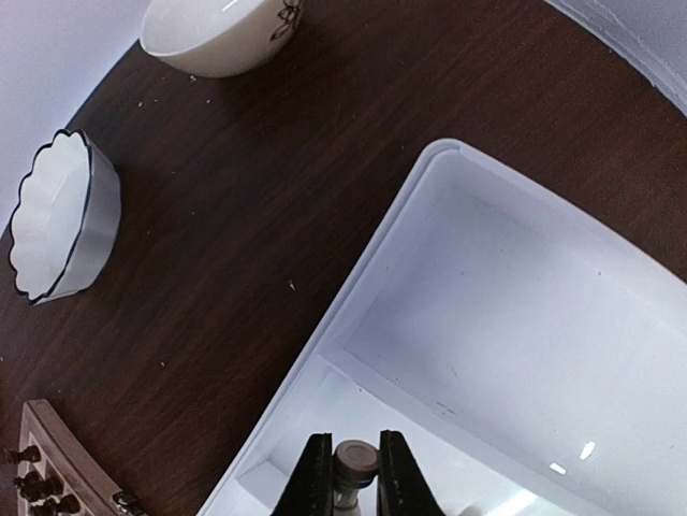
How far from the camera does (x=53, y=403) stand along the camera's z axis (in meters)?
0.24

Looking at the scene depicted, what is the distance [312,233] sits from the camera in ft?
0.64

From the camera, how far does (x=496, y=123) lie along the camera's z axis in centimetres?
17.9

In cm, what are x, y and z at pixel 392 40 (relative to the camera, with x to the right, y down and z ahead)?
(2.8, -13.8, 20.5)

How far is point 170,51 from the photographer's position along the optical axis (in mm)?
194

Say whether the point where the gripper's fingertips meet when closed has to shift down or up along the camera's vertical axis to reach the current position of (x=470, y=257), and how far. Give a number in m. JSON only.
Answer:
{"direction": "up", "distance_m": 0.054}

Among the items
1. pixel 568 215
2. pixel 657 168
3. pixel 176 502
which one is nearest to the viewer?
pixel 568 215

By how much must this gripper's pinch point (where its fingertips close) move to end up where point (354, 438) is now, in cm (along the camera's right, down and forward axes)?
(0.1, 3.7, 7.6)

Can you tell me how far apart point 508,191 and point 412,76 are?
0.333ft

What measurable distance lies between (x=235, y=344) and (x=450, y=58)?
21.1 cm

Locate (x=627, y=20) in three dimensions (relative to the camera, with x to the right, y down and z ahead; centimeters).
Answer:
(20.0, -16.8, 16.9)

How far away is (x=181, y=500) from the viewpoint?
19.1 cm

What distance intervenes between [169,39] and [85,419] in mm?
299

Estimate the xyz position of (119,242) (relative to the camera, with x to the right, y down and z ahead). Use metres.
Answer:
(-0.173, -0.010, 0.238)

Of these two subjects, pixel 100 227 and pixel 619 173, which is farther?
pixel 100 227

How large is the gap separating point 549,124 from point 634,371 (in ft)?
0.45

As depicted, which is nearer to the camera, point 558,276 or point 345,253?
point 558,276

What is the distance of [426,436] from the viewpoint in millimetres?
159

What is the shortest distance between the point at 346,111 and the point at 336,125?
0.035ft

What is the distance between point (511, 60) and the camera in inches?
7.17

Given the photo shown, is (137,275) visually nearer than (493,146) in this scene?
No

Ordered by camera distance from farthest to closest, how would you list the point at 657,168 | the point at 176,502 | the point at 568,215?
the point at 176,502 > the point at 657,168 > the point at 568,215

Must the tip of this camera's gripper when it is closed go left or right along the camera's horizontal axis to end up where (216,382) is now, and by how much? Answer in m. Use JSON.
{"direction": "left", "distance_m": 0.080}

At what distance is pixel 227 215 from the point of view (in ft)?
0.70

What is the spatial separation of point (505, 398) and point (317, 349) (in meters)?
0.09

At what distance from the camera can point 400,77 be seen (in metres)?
0.20

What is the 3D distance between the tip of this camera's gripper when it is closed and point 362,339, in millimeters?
84
